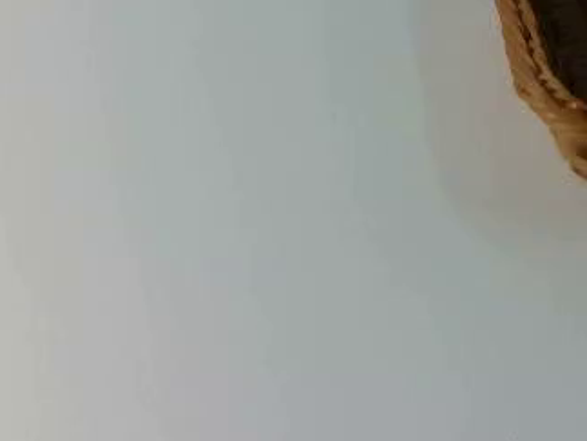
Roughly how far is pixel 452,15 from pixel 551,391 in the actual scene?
About 22.3 cm
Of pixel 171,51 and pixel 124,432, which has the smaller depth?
Pixel 124,432
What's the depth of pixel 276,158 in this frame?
About 52.9 cm
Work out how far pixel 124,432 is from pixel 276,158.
About 15.1 cm
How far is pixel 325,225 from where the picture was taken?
About 50.1 cm
